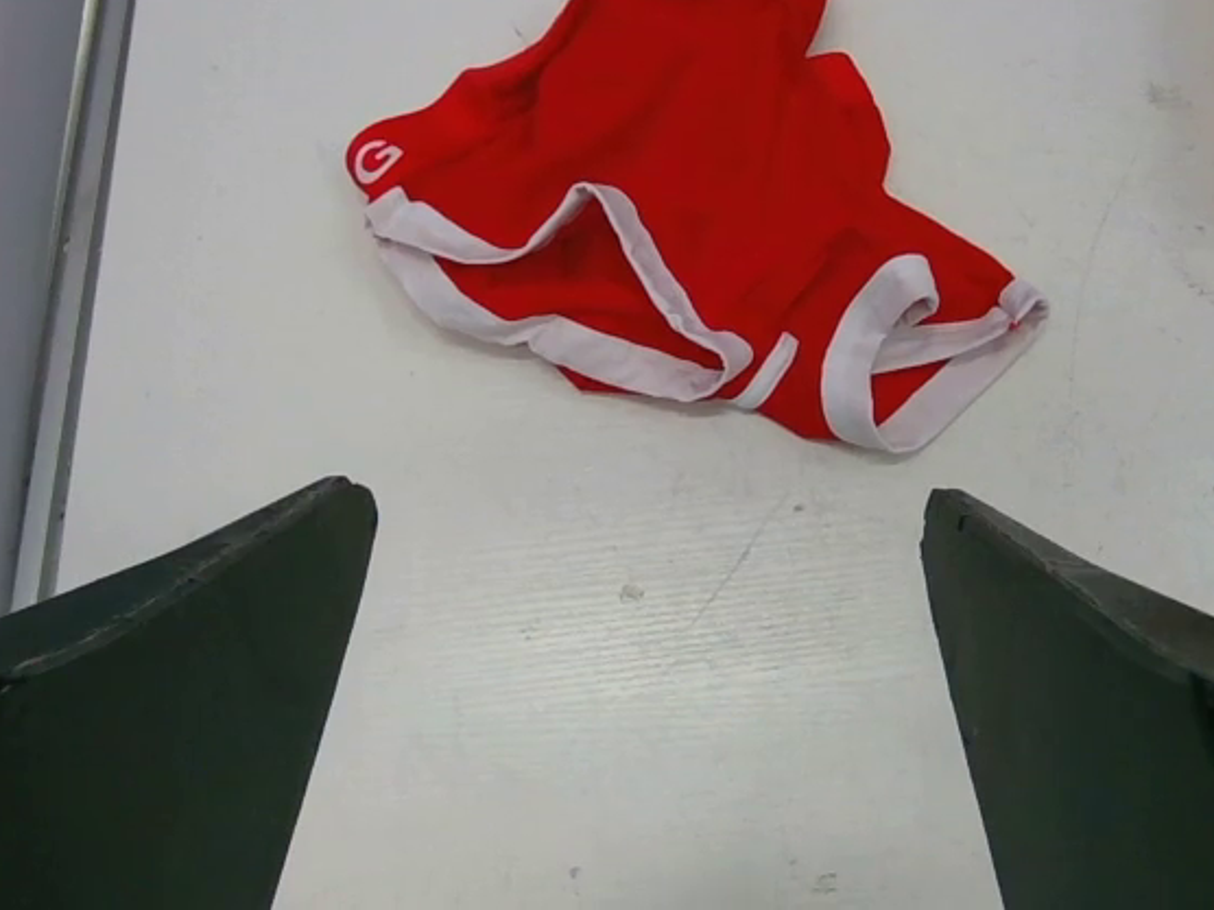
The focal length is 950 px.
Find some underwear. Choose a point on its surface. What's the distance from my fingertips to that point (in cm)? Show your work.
Where the fingertips would meet: pixel (641, 506), depth: about 14.9 cm
Underwear: pixel (636, 217), depth: about 36.7 cm
Ahead = object depth - fingertip depth = 36.7 - 14.9 = 21.8 cm
Right of the fingertips: about -0.9 cm
Down from the fingertips: about -8.7 cm
Distance = sqrt(ahead^2 + right^2 + down^2) = sqrt(21.8^2 + (-0.9)^2 + (-8.7)^2) = 23.5 cm
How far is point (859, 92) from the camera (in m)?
0.413
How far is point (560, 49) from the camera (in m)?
0.412
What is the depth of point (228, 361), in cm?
40.1
